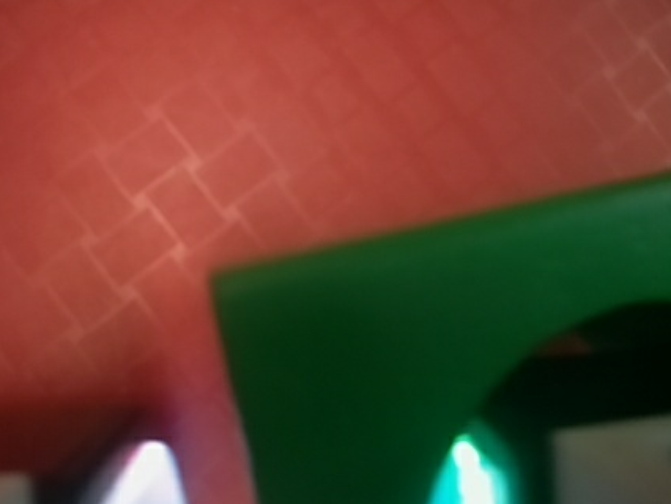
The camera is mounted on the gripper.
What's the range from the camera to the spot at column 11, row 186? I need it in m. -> It's roughly 0.065 metres from the lens.
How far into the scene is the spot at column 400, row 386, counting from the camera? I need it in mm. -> 65 millimetres from the camera.
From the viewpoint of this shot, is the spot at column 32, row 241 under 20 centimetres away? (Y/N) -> Y
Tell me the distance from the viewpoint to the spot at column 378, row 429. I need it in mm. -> Around 64 millimetres.
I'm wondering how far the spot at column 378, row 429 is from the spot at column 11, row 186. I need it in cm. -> ~5.7 centimetres
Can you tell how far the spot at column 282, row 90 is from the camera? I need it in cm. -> 7.2 centimetres or so.
